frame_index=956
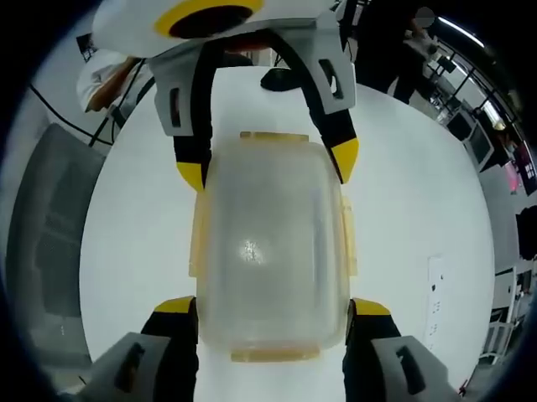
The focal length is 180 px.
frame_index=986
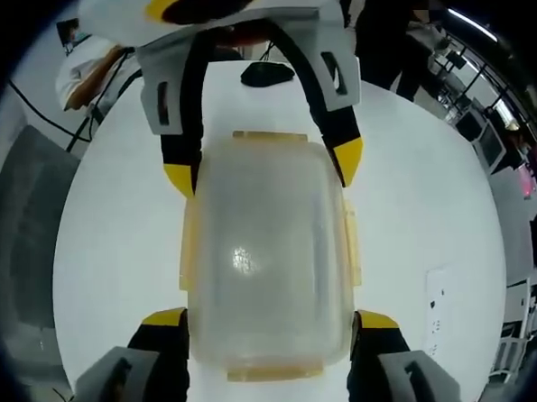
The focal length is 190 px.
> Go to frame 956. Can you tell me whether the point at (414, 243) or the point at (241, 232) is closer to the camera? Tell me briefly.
Pretty sure it's the point at (241, 232).
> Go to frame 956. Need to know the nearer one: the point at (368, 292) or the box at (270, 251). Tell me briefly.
Should be the box at (270, 251).
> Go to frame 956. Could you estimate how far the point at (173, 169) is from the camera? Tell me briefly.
About 21.5 cm.
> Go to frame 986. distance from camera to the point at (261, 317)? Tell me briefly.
I'd say 12.2 cm.
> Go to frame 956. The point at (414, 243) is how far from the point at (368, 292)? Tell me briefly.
~11.5 cm
